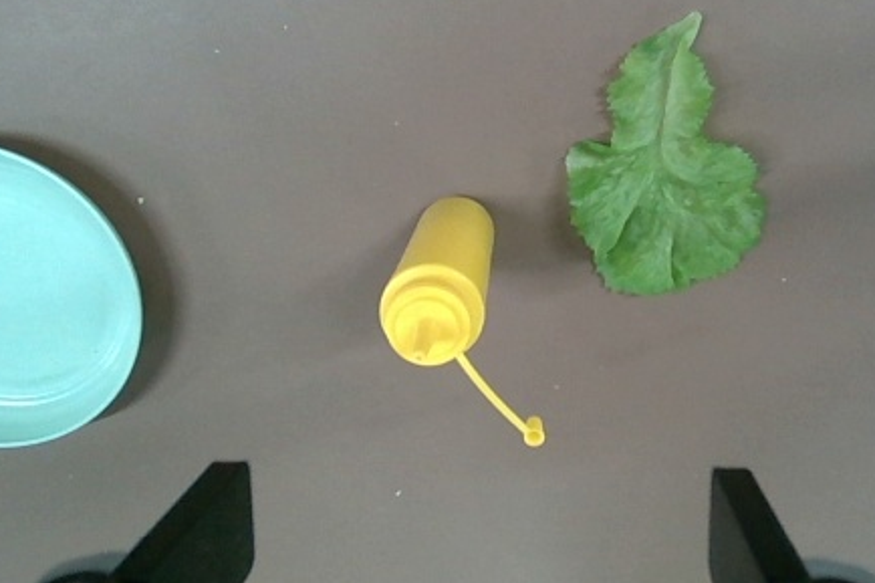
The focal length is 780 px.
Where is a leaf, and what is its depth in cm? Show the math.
Position in the image: (666, 206)
Endpoints: (619, 72), (697, 280)
Apparent span = sqrt((697 - 619)^2 + (280 - 72)^2) = 222 px
Actual span ≈ 14.1 cm
Distance from the camera = focal length * actual span / apparent span = 780 * 14.1 / 222 = 49.5 cm
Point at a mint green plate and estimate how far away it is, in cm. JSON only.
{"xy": [13, 277], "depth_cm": 48.2}
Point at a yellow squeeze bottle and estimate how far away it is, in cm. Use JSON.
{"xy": [434, 297], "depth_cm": 34.1}
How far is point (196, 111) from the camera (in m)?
0.463
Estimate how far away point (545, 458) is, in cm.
53.0
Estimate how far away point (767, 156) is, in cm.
47.8
